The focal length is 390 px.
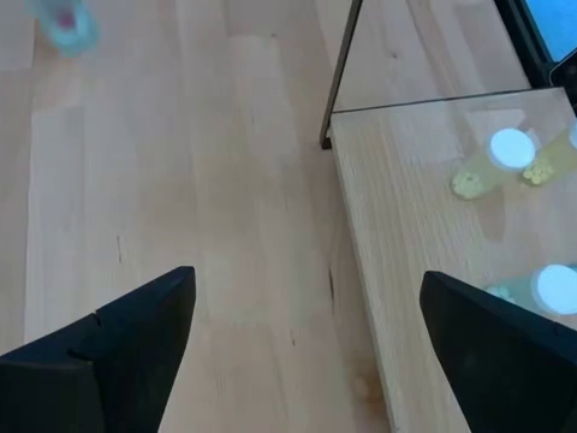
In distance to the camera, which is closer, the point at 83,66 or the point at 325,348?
the point at 325,348

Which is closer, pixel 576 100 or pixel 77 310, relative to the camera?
pixel 77 310

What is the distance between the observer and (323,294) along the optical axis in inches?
12.19

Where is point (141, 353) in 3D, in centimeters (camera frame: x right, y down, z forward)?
(-2.7, 2.5, 7.1)

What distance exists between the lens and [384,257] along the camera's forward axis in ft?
0.903

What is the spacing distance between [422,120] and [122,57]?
28.4 centimetres

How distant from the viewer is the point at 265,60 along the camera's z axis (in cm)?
37.6

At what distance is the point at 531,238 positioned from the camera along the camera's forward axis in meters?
0.285

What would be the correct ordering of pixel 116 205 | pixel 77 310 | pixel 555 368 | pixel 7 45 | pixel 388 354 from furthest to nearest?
pixel 7 45, pixel 116 205, pixel 77 310, pixel 388 354, pixel 555 368

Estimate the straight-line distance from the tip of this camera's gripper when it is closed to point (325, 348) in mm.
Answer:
205

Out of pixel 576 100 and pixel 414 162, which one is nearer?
pixel 414 162

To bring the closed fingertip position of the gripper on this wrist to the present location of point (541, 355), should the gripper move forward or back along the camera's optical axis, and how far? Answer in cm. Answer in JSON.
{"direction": "back", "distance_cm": 4.3}

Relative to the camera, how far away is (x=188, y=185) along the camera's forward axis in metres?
0.332

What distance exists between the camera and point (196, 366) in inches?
11.32

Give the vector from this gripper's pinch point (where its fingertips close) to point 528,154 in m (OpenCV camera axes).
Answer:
(0.136, -0.057, 0.125)

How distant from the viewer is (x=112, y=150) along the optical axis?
1.108ft

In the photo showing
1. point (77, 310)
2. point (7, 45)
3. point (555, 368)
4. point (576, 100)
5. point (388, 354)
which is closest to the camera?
point (555, 368)

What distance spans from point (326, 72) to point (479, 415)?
0.343 metres

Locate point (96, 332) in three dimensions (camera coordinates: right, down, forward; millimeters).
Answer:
(-33, 20, 65)

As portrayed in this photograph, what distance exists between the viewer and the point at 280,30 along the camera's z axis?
38.8 cm

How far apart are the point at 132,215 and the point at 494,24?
0.403 meters

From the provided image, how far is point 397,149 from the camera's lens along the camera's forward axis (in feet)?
0.990

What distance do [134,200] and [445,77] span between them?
312mm

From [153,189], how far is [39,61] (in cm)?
17.9

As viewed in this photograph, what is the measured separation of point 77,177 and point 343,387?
0.911ft

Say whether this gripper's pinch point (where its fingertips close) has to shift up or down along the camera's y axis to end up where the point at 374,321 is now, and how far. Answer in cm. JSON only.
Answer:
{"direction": "down", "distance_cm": 5.0}

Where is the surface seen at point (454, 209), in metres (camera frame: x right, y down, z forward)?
(0.122, -0.005, 0.289)
